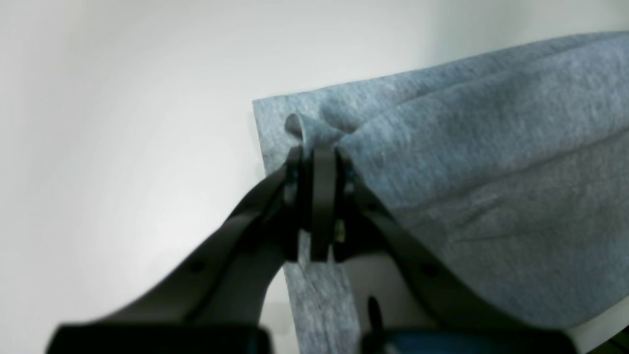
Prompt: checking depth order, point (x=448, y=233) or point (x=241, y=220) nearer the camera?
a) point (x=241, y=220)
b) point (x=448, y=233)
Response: a)

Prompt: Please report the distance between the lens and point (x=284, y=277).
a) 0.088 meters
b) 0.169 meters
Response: b)

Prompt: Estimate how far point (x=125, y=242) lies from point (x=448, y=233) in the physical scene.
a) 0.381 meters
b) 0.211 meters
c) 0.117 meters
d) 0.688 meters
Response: b)

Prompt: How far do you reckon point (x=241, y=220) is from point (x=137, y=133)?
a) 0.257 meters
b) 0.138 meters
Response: b)

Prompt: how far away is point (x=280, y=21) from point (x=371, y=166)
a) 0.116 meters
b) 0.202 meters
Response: a)

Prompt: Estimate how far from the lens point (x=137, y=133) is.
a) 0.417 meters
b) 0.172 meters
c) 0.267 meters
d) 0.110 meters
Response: b)

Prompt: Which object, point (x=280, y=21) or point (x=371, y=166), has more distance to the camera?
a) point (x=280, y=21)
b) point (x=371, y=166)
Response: a)

